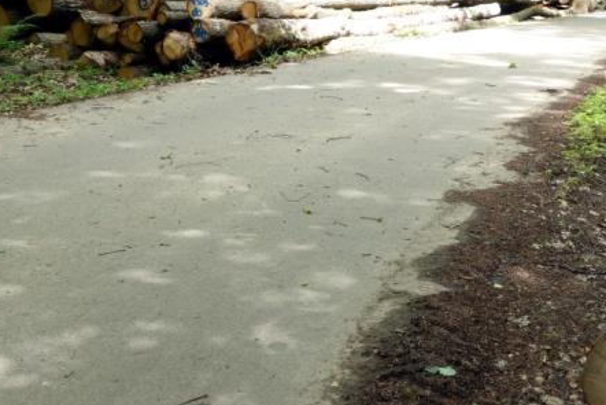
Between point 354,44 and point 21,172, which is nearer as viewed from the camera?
point 21,172

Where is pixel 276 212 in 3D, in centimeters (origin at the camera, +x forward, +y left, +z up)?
(496, 16, -6)

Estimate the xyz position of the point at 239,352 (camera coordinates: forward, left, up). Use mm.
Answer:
(3394, 264, -661)

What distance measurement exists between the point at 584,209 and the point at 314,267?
226cm

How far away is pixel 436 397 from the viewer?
311 centimetres

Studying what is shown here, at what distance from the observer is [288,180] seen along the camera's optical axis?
5.56 meters

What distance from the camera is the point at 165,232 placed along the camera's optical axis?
183 inches

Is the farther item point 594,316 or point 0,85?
point 0,85

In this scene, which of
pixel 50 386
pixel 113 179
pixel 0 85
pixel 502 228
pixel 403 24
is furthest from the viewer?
pixel 403 24

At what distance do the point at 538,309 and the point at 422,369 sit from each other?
934mm

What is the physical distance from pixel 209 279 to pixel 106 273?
1.76 feet

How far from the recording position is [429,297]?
3.87m

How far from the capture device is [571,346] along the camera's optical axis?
3495mm

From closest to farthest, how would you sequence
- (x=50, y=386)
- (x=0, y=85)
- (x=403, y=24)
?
(x=50, y=386), (x=0, y=85), (x=403, y=24)

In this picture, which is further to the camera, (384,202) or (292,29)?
(292,29)

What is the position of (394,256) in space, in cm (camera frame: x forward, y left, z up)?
(433, -56, -32)

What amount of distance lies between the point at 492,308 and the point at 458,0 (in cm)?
1481

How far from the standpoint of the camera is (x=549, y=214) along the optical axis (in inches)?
197

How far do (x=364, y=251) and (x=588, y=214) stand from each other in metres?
1.86

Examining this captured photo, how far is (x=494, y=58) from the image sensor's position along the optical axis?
11.1 m

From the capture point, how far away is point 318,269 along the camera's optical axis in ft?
13.6

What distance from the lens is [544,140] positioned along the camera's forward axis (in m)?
6.62

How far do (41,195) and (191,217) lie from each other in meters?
1.12
